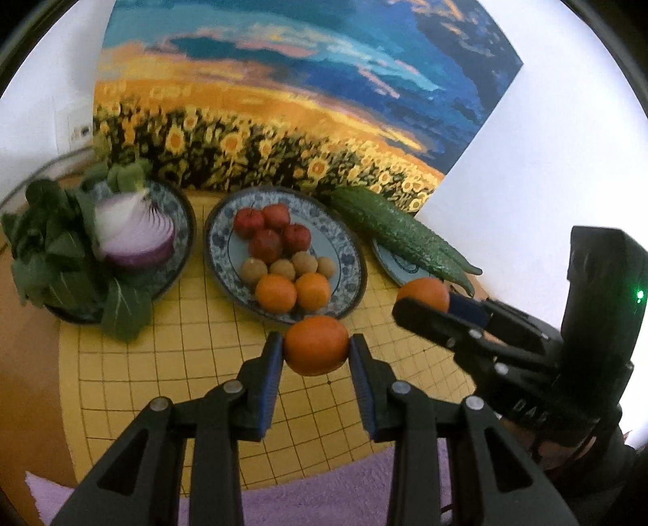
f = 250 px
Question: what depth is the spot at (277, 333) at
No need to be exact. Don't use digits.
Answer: eleven centimetres

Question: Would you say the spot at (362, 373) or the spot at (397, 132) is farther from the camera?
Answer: the spot at (397, 132)

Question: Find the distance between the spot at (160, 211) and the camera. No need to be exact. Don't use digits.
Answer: seventeen centimetres

